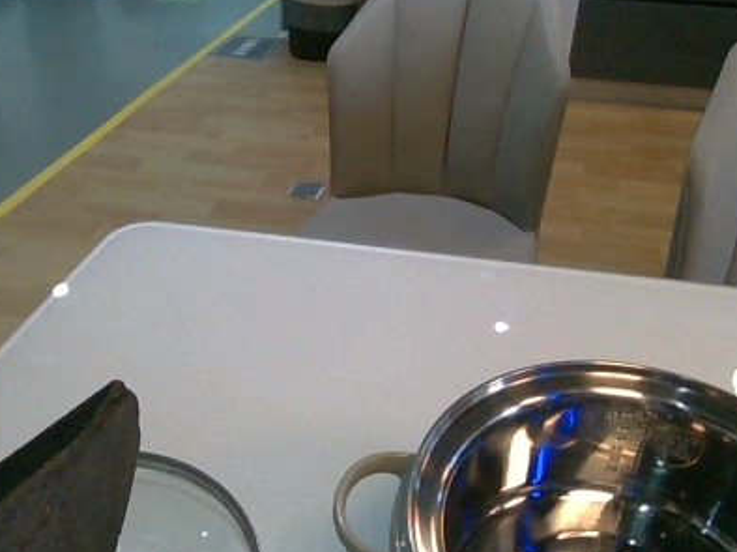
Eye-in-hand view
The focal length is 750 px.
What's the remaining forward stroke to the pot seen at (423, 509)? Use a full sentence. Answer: Measured along the approach axis, the fingertips are short of the pot seen at (423, 509) by 175 mm.
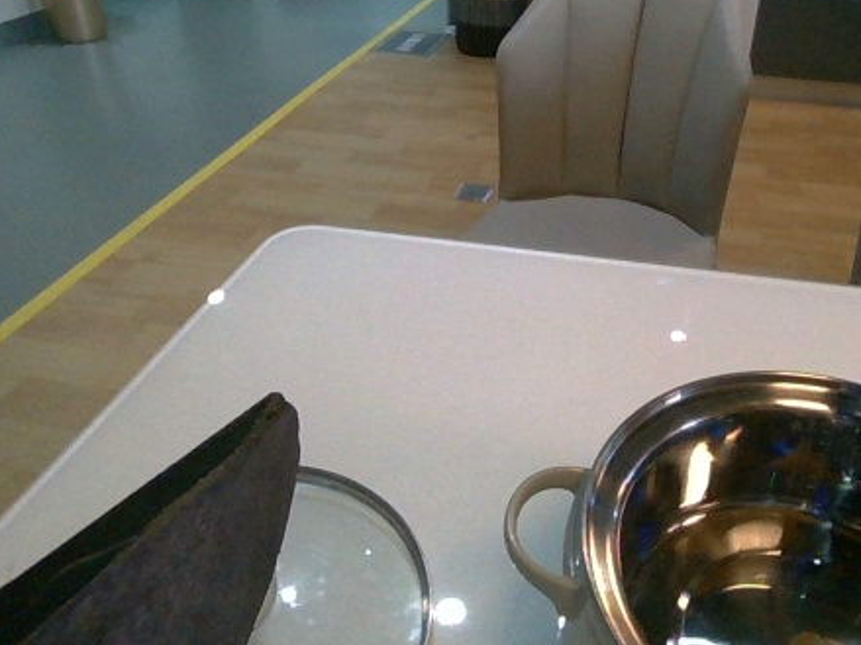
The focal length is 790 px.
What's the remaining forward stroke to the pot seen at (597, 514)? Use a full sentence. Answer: Measured along the approach axis, the fingertips are short of the pot seen at (597, 514) by 182 mm.
